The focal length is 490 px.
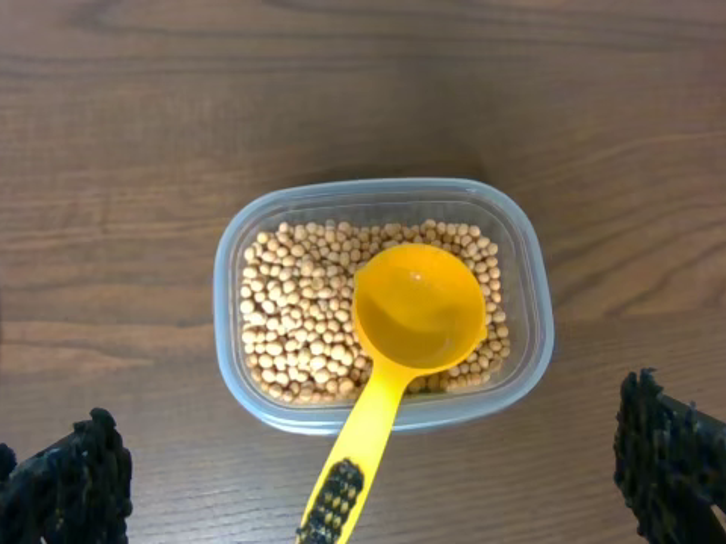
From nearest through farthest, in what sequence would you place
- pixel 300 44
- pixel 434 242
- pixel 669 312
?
pixel 434 242 → pixel 669 312 → pixel 300 44

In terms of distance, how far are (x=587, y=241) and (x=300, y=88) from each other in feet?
0.74

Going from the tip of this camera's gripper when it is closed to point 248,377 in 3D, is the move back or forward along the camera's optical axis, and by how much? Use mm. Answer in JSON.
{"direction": "forward", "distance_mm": 132}

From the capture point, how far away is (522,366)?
237 millimetres

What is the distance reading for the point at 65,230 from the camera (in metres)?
0.30

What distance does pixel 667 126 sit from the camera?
14.30 inches

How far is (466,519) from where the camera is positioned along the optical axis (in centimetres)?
28.5

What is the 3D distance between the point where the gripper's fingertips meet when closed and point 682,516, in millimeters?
53

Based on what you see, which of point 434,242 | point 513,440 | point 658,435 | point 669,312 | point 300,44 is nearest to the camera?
point 658,435

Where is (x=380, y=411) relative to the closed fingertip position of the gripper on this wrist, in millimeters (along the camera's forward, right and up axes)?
(122, 10, -27)

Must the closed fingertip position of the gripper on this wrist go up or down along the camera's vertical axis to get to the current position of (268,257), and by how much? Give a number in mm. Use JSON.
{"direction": "up", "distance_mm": 42}

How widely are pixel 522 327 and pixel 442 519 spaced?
0.13 meters

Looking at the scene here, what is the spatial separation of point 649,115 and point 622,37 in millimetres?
69

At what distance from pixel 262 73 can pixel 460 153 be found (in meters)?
0.15

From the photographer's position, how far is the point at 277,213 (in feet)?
0.82

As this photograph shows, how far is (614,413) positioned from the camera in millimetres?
308

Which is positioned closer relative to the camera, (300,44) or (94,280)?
(94,280)

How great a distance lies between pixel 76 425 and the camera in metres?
0.28

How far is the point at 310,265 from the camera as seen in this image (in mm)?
256

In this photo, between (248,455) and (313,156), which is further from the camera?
(313,156)

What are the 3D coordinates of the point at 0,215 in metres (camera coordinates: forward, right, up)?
(0.303, -0.229, 0.036)

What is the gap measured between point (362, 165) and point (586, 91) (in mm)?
180

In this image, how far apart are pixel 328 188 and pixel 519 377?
131 millimetres

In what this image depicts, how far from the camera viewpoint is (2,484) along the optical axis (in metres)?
0.07

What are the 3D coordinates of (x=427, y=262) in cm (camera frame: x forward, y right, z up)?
(25.2, 3.3, 0.5)

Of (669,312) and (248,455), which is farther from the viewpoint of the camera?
(669,312)

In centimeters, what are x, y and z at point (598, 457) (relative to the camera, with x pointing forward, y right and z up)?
(30.1, 14.3, -11.3)
